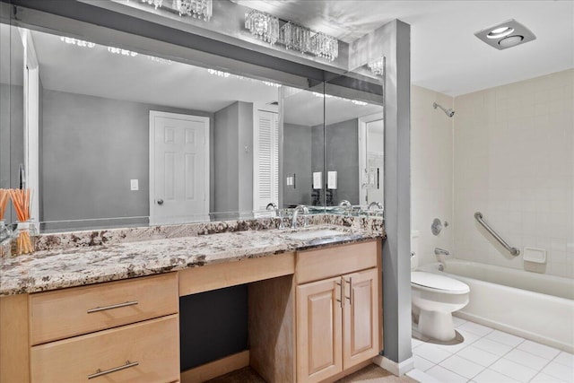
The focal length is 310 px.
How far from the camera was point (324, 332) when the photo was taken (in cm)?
172

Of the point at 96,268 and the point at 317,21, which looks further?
the point at 317,21

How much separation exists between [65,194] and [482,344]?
2.98 meters

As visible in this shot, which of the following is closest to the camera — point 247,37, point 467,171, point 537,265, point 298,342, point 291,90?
point 298,342

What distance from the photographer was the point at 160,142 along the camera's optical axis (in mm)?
1804

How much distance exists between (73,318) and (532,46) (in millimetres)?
3326

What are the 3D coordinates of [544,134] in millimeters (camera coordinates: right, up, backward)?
(2501, 557, -3016)

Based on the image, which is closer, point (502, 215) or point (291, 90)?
point (291, 90)

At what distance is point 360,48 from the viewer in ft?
7.63

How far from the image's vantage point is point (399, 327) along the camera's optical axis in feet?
6.48

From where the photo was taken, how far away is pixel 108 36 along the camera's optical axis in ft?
5.41

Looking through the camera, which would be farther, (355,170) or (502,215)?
(502,215)

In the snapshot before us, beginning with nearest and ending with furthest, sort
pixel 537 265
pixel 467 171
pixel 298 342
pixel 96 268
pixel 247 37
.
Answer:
pixel 96 268 → pixel 298 342 → pixel 247 37 → pixel 537 265 → pixel 467 171

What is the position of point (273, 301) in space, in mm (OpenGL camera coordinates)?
(-80, -639, -1800)

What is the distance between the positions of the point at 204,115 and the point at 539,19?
2.24 m

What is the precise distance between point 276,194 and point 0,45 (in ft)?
5.38

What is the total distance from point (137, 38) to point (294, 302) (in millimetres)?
1690

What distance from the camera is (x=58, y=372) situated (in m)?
1.03

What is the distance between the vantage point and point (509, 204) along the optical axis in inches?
128

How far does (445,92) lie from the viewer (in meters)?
3.56

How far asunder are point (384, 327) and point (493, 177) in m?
2.35

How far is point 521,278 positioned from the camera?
306 cm

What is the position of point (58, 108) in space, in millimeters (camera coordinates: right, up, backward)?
(-1124, 411, -1531)
